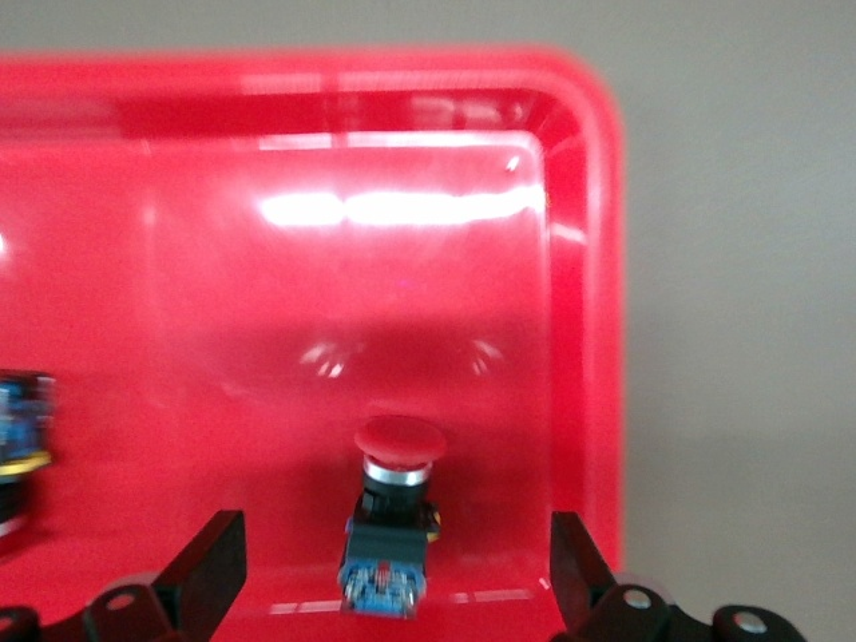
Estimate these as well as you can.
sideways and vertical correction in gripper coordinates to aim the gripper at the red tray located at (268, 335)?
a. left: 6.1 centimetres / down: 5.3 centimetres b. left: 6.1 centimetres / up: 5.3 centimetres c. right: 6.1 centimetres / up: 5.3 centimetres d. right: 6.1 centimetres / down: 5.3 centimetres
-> b
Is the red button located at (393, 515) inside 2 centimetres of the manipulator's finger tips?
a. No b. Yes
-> a
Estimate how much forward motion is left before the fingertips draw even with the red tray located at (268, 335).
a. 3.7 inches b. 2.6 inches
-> b
